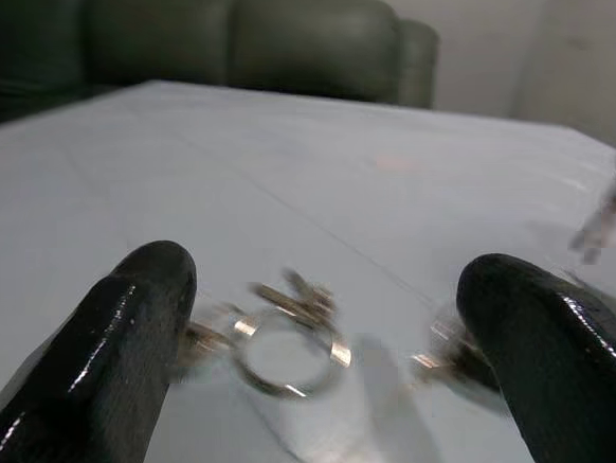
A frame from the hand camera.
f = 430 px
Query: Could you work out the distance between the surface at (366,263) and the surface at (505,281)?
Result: My estimate is 159 millimetres.
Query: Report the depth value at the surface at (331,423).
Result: 145 millimetres, roughly.
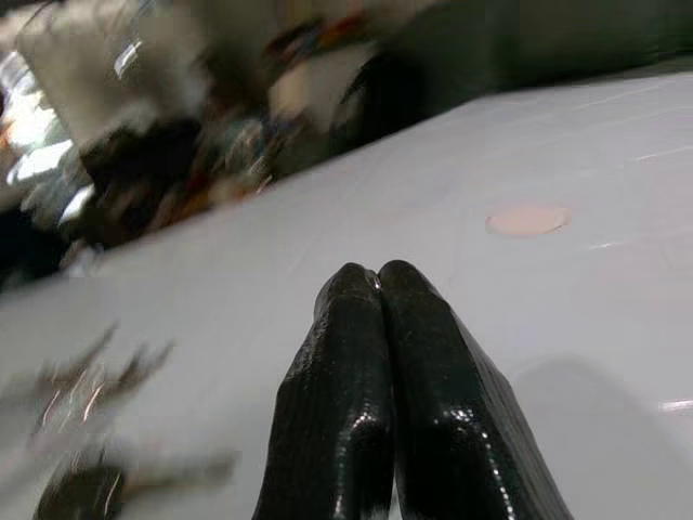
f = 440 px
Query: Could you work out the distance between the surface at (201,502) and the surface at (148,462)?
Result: My estimate is 36 millimetres.
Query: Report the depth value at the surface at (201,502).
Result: 148 millimetres, roughly.
